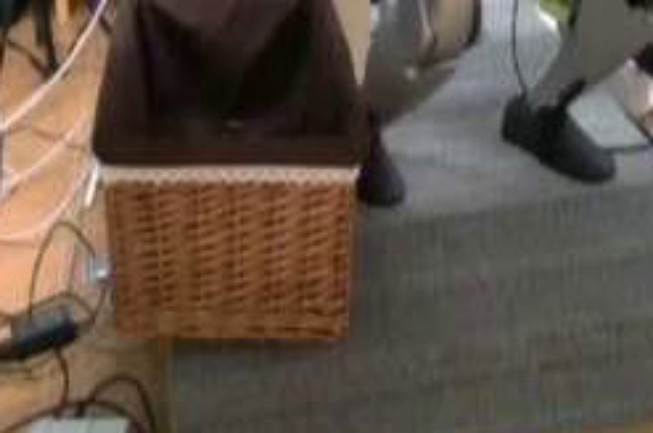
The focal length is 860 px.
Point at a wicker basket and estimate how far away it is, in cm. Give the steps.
Position in the image: (228, 252)
Endpoints: (115, 254), (352, 254)
Apparent size = 352 - 115 = 237 px
Physical size ~ 28.2 cm
Distance = focal length * physical size / apparent size = 860 * 28.2 / 237 = 102.3 cm
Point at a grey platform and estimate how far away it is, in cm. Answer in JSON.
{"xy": [530, 304], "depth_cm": 108.0}
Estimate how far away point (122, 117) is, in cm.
103.0
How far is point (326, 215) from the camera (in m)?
1.003
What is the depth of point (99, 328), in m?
1.314
